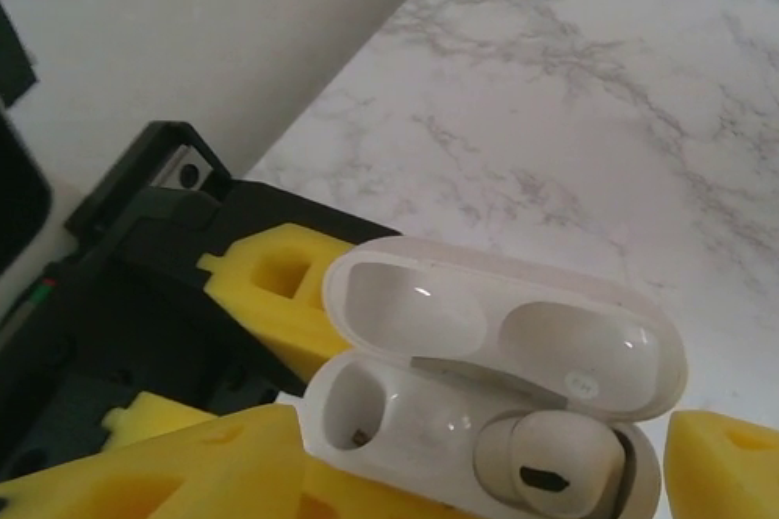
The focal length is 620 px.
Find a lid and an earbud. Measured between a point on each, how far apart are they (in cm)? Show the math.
Lid: at (585, 340), depth ≈ 9.7 cm
Earbud: at (551, 461), depth ≈ 8.8 cm
Difference in the image plane ≈ 1.7 cm
Depth difference = 9.7 - 8.8 = 0.9 cm
Distance = sqrt(difference in the image plane^2 + depth difference^2) = sqrt(1.7^2 + 0.9^2) = 1.9 cm
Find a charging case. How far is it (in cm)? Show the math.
Pixel: (468, 336)
Edge pixels: (338, 355), (634, 422)
Size in pixels = sqrt((634 - 338)^2 + (422 - 355)^2) = 303 px
Real size ≈ 5.2 cm
Distance = focal length * real size / size in pixels = 620 * 5.2 / 303 = 10.6 cm
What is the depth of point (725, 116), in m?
0.48
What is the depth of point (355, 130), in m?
0.65
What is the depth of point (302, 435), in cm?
10.0
